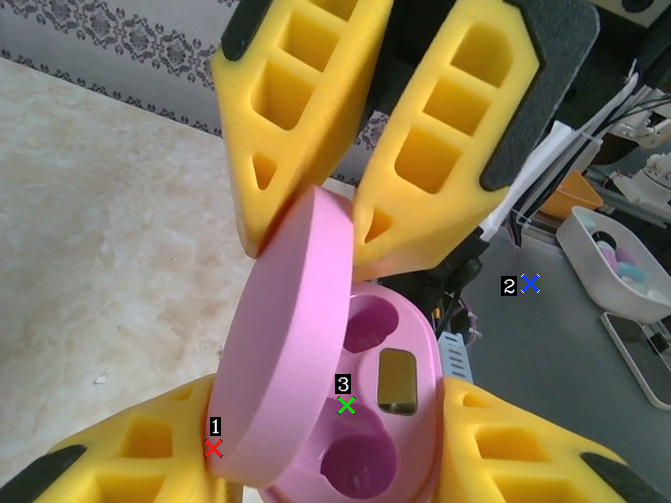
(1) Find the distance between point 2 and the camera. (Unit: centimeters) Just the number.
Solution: 68.4
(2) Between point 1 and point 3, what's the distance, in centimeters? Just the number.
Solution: 2.8
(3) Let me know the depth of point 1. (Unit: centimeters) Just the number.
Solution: 6.1
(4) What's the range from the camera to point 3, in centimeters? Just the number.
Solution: 8.1
